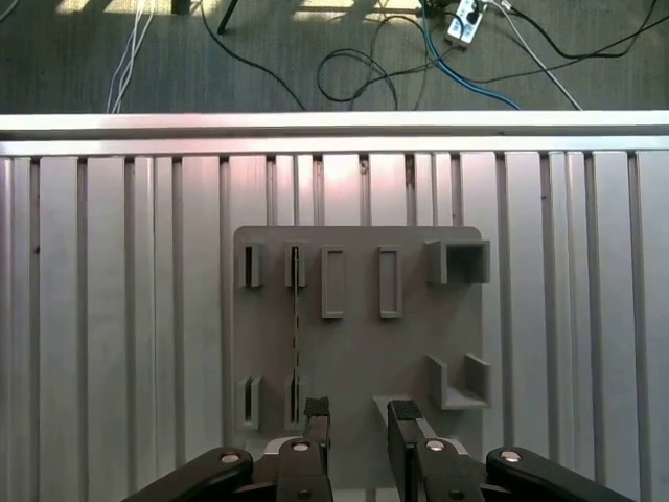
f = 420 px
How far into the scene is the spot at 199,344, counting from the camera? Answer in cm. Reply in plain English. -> Seen from the camera, the spot at 199,344 lies at a depth of 34.5 centimeters.
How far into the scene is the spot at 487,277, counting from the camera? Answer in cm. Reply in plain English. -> Seen from the camera, the spot at 487,277 lies at a depth of 31.0 centimeters.
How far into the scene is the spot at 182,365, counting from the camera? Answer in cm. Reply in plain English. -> Seen from the camera, the spot at 182,365 lies at a depth of 34.7 centimeters.
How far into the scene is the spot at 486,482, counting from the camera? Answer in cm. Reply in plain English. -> Seen from the camera, the spot at 486,482 lies at a depth of 10.6 centimeters.
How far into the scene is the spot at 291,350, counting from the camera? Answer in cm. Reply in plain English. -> Seen from the camera, the spot at 291,350 lies at a depth of 34.0 centimeters.
